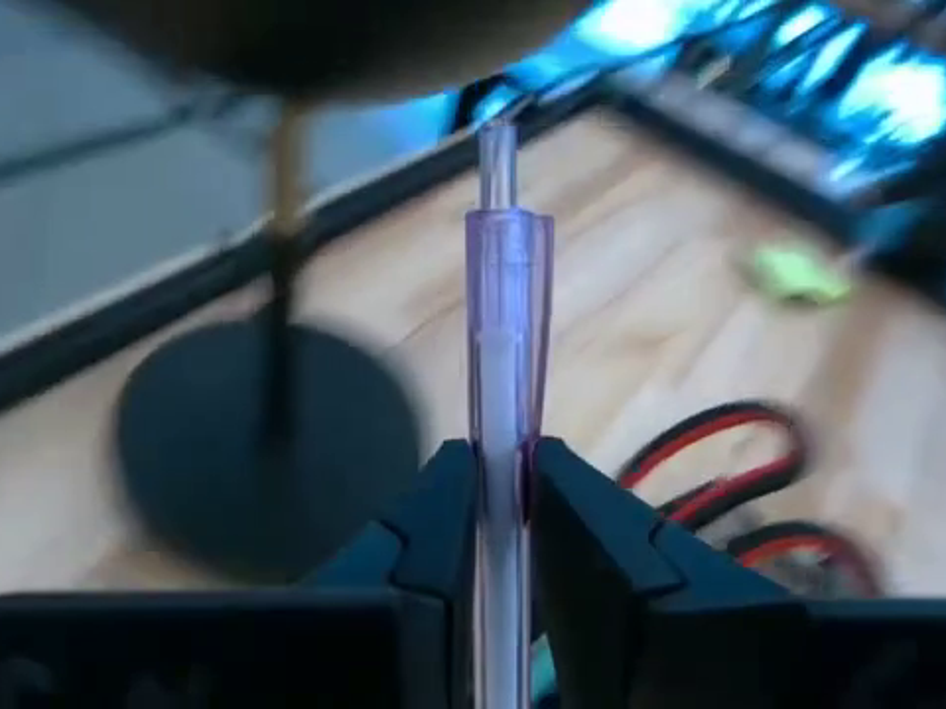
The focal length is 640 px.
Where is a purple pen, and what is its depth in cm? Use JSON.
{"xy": [507, 233], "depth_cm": 10.3}
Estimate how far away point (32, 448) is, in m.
0.297
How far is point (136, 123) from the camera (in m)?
1.924
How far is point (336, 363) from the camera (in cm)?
34.2
